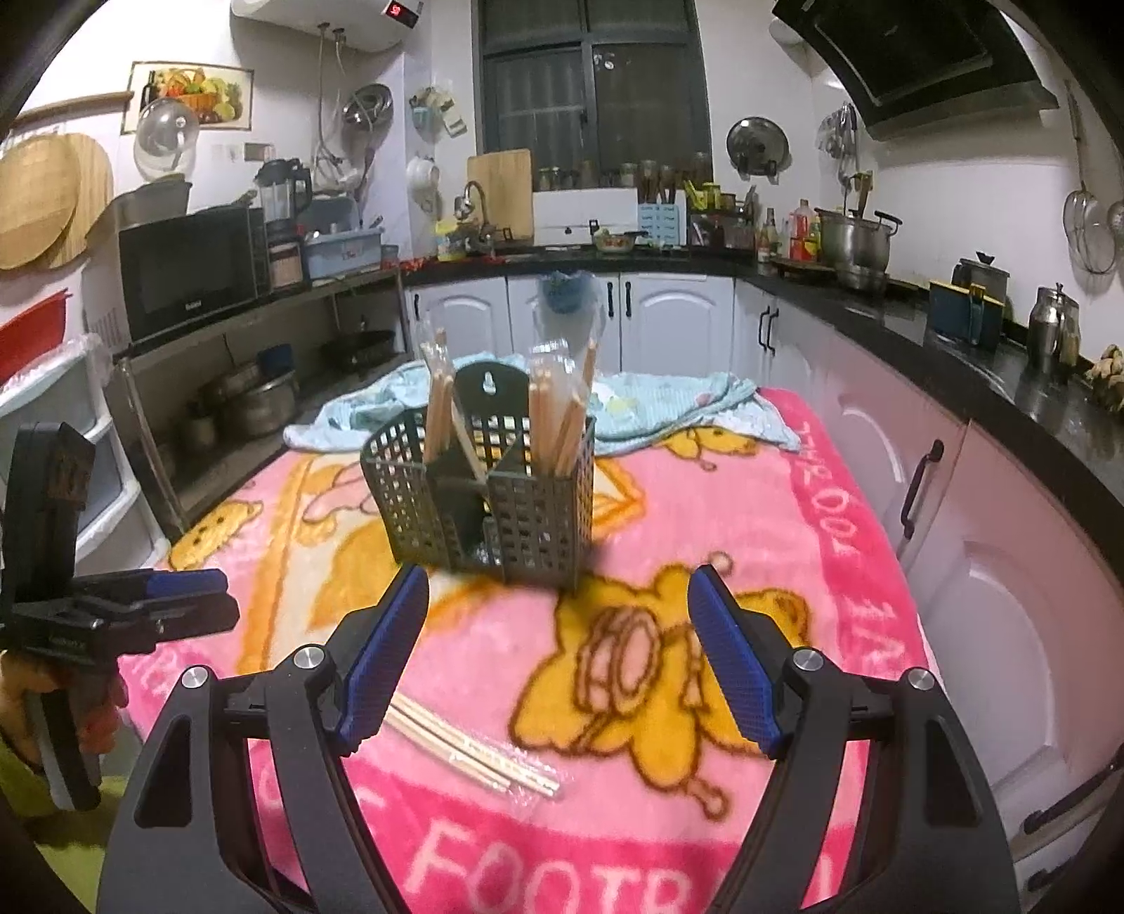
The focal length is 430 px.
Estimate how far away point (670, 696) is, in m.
0.242
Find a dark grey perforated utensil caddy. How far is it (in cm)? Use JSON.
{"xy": [532, 538], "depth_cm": 31.3}
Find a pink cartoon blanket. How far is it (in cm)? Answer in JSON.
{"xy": [598, 680], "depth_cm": 25.8}
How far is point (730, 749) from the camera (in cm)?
20.0
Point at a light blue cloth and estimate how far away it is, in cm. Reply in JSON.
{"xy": [638, 410], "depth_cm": 56.6}
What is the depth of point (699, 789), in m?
0.181
